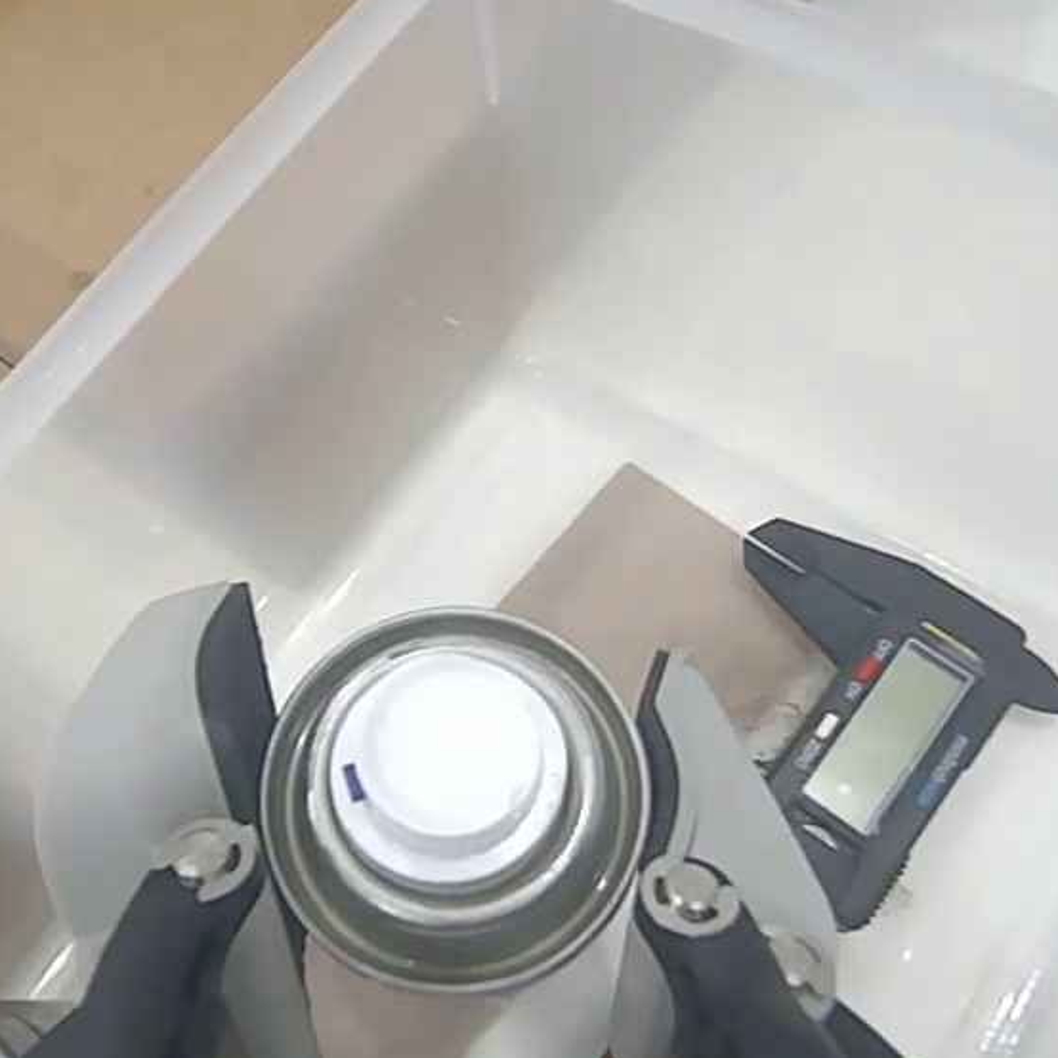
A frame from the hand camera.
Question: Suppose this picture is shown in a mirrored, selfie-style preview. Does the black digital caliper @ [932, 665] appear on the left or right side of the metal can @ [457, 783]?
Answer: left

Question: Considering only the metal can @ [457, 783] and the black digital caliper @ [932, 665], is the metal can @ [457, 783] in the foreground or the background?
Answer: the foreground

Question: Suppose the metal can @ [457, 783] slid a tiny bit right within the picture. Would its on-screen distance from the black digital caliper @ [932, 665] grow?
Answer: no

